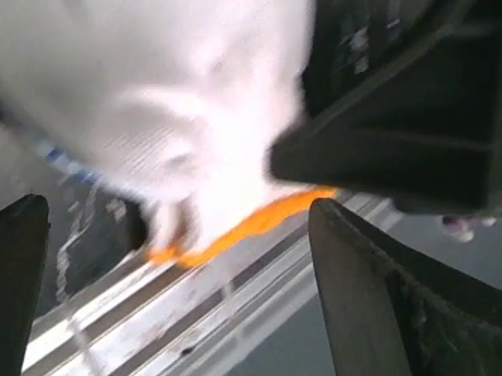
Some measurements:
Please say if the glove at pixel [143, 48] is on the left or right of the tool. left
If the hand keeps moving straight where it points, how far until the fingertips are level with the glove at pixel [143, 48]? approx. 5.0 centimetres
